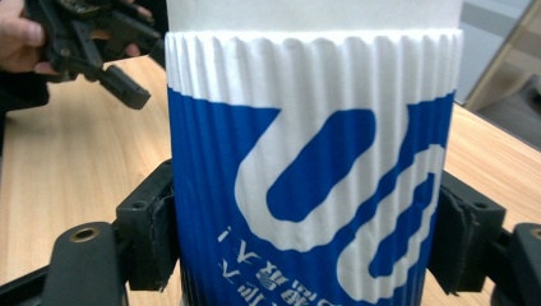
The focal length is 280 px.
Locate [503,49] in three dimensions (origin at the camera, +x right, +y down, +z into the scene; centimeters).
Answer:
(100.6, -44.8, 118.7)

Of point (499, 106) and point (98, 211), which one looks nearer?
point (98, 211)

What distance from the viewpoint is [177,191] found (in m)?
0.064

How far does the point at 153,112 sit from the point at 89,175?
0.121 meters

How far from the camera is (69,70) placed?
219 mm

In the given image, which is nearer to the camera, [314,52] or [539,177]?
[314,52]

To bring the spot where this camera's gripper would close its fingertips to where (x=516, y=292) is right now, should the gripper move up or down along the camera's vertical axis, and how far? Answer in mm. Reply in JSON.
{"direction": "down", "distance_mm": 23}

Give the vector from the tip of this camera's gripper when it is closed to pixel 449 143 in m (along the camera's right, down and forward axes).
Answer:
(0.236, -0.019, 0.263)

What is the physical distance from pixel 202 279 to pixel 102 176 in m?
0.290

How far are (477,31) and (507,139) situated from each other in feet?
3.843

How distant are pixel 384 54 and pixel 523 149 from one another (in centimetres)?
46.7

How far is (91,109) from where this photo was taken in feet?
1.256

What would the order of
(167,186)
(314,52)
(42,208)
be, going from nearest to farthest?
(314,52) → (167,186) → (42,208)

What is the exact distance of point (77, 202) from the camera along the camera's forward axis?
275 mm

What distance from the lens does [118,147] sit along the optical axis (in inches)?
13.10

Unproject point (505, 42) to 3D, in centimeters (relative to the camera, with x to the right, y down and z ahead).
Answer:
(100.5, -46.9, 117.3)

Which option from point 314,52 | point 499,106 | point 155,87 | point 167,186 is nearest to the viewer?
point 314,52

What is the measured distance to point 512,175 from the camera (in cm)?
33.9

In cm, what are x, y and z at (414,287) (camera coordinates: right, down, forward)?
(3.4, 3.1, 6.4)

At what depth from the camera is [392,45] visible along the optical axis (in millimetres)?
42

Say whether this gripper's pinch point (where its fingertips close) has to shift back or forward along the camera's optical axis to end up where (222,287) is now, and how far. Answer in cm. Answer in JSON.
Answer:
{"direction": "back", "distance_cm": 5.3}

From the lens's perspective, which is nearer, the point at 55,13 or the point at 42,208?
the point at 55,13

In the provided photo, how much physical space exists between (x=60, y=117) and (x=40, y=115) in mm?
28

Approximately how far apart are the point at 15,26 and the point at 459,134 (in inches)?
20.03

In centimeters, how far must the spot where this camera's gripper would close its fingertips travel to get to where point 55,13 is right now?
24.6

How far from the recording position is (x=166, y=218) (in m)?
0.071

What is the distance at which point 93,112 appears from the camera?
1.237 ft
